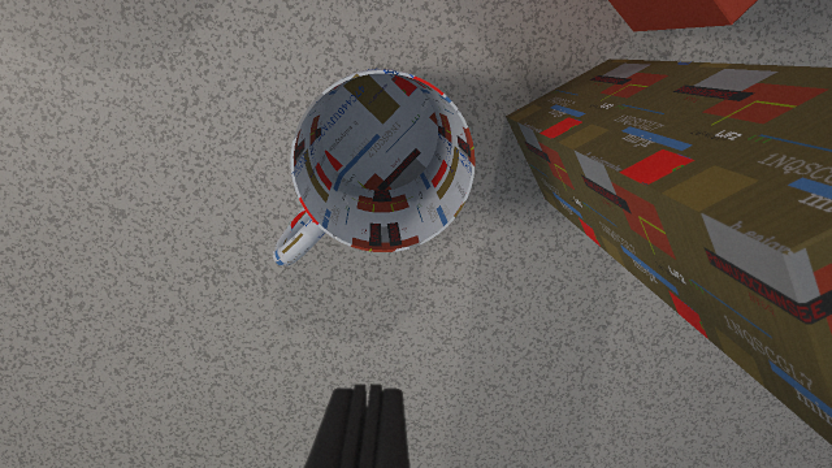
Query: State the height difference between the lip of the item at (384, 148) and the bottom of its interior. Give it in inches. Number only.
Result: 4
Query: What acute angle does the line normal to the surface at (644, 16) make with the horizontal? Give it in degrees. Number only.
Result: 0
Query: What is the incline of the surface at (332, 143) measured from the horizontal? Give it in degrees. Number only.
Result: 0
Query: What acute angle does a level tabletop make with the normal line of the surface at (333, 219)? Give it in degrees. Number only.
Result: 1
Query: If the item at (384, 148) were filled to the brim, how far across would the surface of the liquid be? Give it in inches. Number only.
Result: 3
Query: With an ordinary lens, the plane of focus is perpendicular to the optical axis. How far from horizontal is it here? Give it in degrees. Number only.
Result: 19
